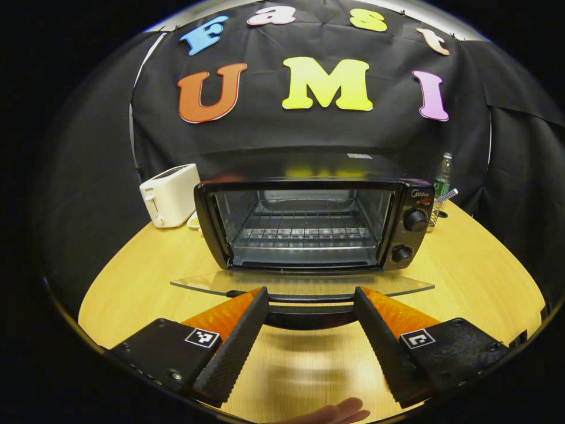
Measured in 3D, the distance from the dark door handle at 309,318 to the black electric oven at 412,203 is 182 mm.
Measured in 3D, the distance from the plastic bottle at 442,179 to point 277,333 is 579 mm.
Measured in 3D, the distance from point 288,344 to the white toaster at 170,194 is 446 mm.
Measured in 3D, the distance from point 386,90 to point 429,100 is 191 mm.
